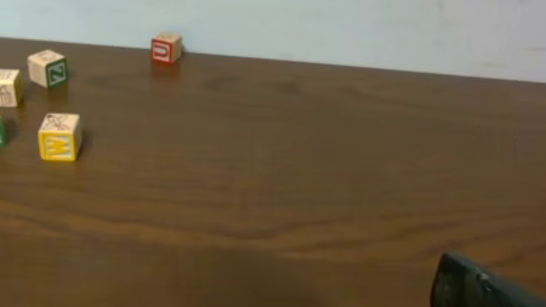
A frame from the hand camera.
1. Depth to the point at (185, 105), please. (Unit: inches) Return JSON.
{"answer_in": 18.9}
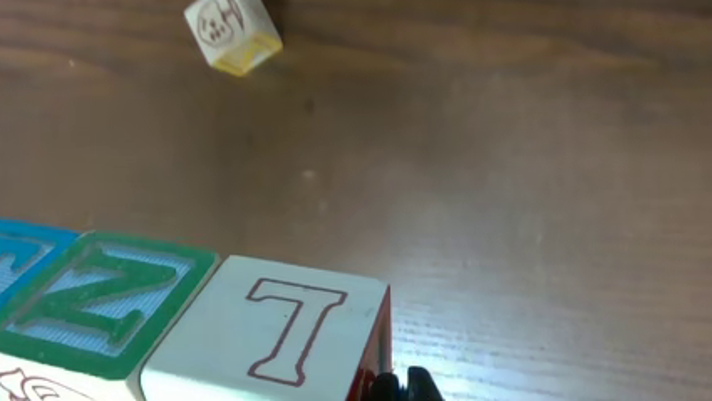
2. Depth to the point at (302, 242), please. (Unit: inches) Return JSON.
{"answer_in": 11.2}
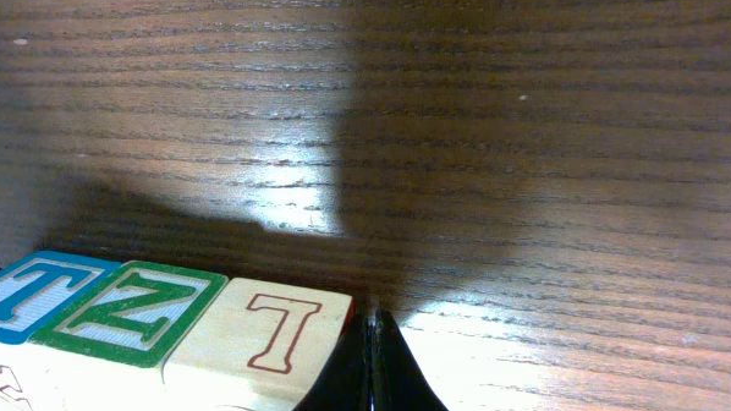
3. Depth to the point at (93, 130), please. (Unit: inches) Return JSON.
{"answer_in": 3.6}
